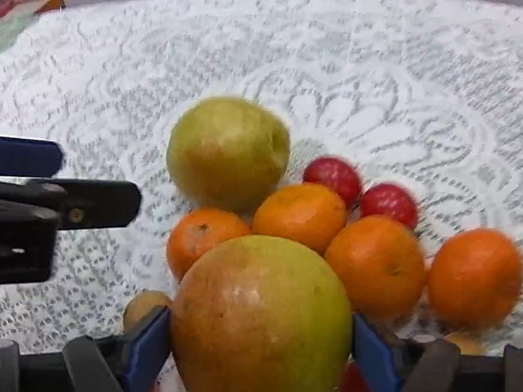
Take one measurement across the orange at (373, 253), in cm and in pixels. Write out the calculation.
Actual size: about 4.8 cm
Opposite edges: (355, 220), (407, 315)
Size in pixels = sqrt((407 - 355)^2 + (315 - 220)^2) = 108 px
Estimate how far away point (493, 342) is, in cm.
18.6
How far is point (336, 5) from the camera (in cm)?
44.3
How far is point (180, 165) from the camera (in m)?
0.24
